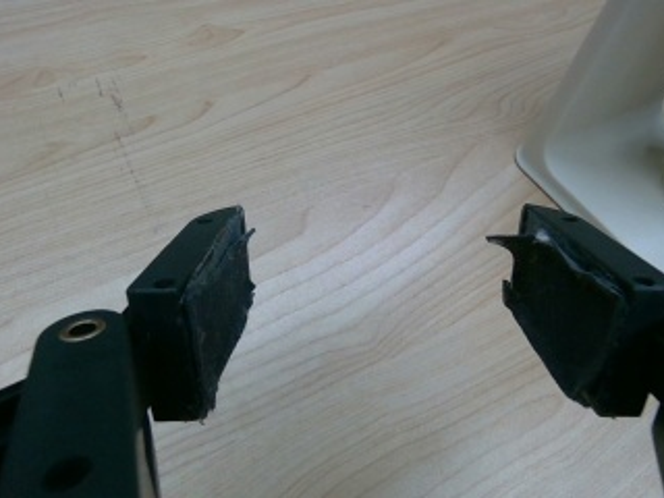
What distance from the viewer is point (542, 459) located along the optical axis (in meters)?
0.165

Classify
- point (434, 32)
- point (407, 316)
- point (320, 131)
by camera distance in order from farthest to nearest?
point (434, 32)
point (320, 131)
point (407, 316)

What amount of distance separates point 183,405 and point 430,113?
9.40 inches

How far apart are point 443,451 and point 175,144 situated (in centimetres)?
19.8

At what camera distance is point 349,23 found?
1.058 feet

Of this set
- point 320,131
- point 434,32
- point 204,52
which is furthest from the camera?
point 434,32

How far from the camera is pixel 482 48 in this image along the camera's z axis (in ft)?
1.041

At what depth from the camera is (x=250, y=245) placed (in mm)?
211

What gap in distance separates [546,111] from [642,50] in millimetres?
47

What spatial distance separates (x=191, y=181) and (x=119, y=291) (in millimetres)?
67

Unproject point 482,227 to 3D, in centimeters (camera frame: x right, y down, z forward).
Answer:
(7.7, -1.1, 22.6)

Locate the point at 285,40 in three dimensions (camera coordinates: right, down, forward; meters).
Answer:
(-0.031, -0.141, 0.305)

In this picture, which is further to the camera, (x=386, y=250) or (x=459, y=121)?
(x=459, y=121)

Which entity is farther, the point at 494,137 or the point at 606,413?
the point at 494,137

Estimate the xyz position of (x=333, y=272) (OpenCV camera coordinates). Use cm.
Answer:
(0.1, 1.1, 20.6)

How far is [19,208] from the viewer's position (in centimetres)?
21.5

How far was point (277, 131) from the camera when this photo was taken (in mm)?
255

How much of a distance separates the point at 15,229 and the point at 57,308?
1.95 inches

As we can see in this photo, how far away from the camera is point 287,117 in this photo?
0.262 metres

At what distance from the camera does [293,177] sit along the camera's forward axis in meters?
0.236

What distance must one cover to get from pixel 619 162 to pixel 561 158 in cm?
3.6

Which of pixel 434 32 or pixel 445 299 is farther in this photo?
pixel 434 32

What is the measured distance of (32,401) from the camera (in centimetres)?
6.0
